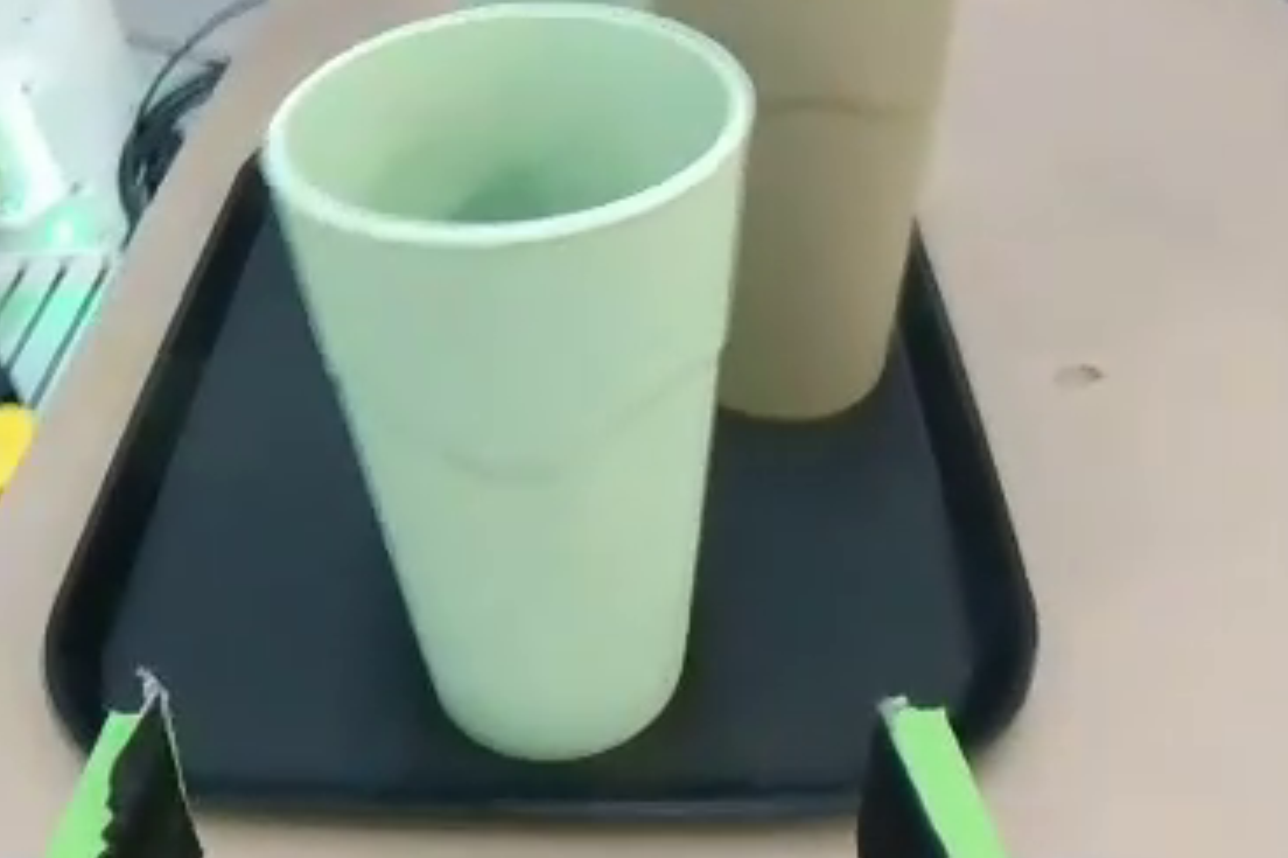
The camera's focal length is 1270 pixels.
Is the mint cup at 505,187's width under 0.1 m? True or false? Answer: True.
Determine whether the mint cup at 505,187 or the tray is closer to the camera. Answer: The mint cup.
